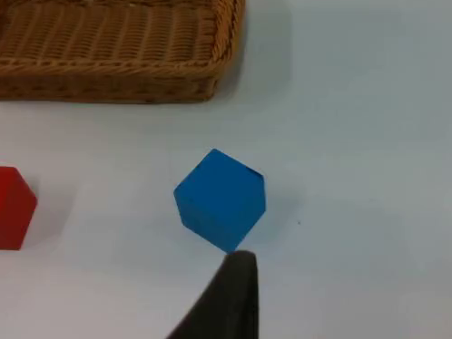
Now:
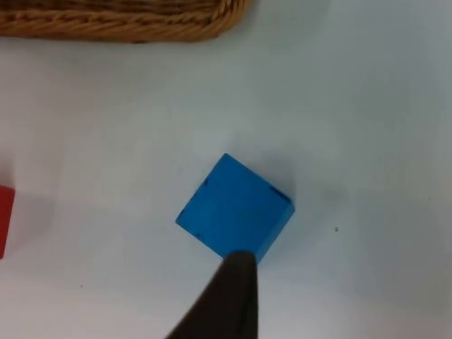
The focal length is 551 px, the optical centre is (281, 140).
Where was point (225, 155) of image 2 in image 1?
[213, 149]
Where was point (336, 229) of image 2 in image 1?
[300, 220]
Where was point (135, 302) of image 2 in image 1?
[131, 279]
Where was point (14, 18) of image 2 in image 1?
[64, 66]
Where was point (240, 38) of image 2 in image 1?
[225, 100]
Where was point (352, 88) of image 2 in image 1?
[310, 128]
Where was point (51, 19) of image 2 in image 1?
[91, 66]
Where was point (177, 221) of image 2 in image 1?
[174, 193]
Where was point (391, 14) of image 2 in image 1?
[336, 85]
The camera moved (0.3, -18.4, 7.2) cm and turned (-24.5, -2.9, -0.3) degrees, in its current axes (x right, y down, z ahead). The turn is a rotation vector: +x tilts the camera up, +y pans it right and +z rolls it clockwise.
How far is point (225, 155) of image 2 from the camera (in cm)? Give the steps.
In image 1: (213, 149)
Lens distortion: small
Corrected for the turn = (213, 149) rotated by (24.5, 2.9, 0.3) degrees = (237, -100)
Shift in y = -100 - 155 = -255 px
Pixels from centre = -100 - 140 = -240 px
Depth = (focal length * move down - pixels from centre * move ahead) / shift = (551 * (-18.4) - (-240) * 7.2) / (-255) = (-10138.4 - (-1728)) / (-255) = -8410.4 / (-255) = 33.0 cm
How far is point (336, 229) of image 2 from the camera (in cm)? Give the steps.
In image 1: (300, 220)
Lens distortion: small
Corrected for the turn = (300, 220) rotated by (24.5, 2.9, 0.3) degrees = (330, -20)
Shift in y = -20 - 229 = -249 px
Pixels from centre = -20 - 140 = -160 px
Depth = (focal length * move down - pixels from centre * move ahead) / shift = (551 * (-18.4) - (-160) * 7.2) / (-249) = (-10138.4 - (-1152)) / (-249) = -8986.4 / (-249) = 36.1 cm
